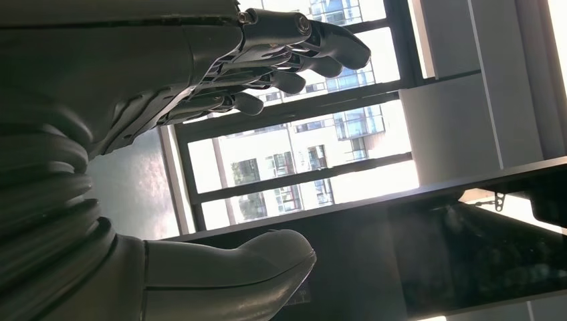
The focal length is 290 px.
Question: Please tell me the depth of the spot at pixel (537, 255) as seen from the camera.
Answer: Roughly 12.2 in from the viewpoint.

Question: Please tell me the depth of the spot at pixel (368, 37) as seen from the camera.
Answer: Roughly 81.3 in from the viewpoint.

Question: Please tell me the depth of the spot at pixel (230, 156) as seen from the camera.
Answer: Roughly 86.8 in from the viewpoint.

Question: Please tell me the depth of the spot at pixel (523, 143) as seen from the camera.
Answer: Roughly 70.8 in from the viewpoint.

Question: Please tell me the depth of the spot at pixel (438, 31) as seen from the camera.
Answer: Roughly 76.0 in from the viewpoint.

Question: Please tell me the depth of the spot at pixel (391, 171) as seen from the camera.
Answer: Roughly 82.3 in from the viewpoint.

